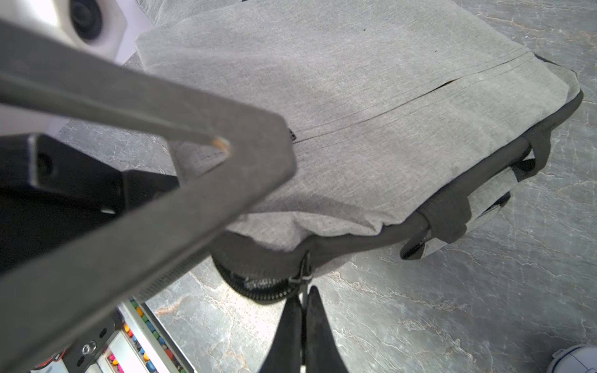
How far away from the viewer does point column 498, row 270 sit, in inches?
roughly 8.4 in
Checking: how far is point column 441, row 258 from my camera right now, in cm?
roughly 22.5 cm
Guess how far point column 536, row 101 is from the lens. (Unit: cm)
roughly 19.7 cm
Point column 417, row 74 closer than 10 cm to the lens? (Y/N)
N
